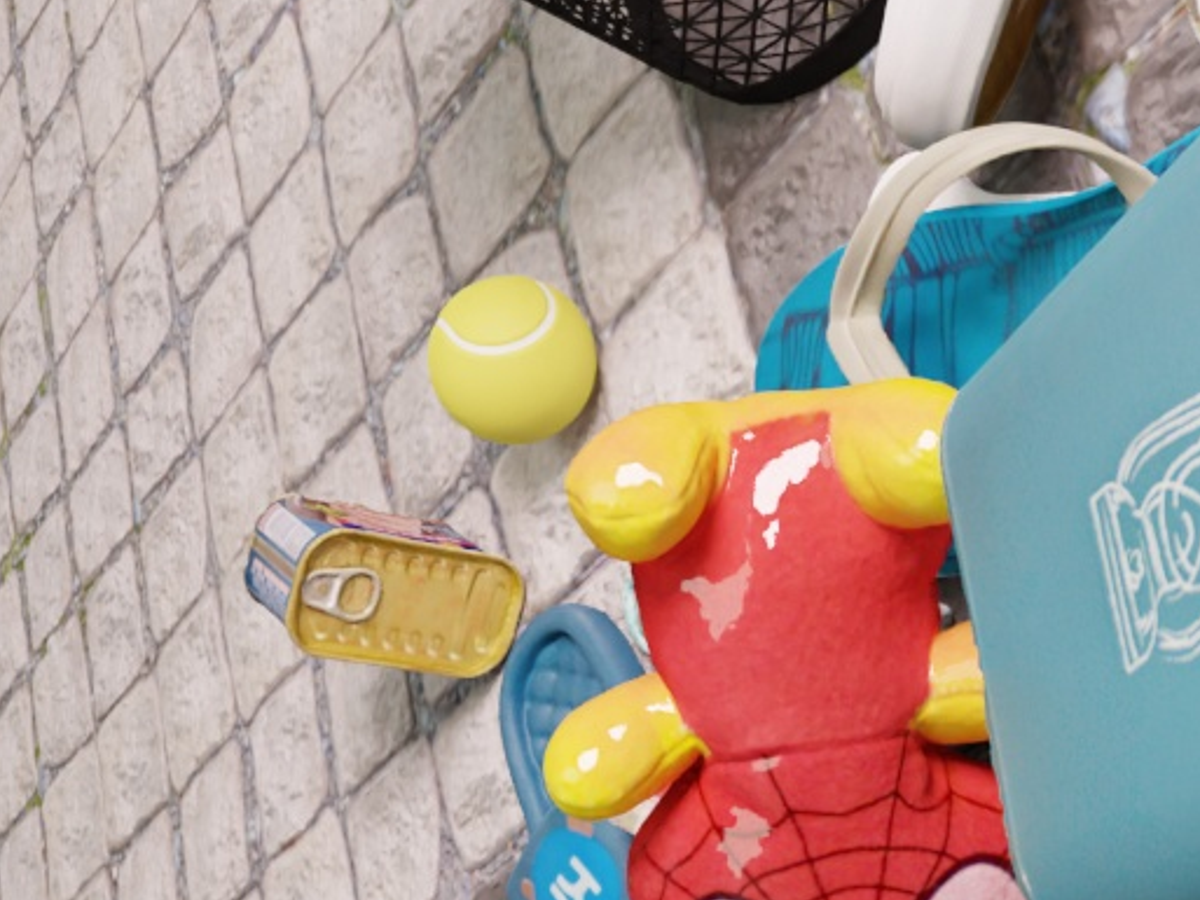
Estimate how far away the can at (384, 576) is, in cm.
87.0
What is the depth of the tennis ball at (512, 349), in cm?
83.8
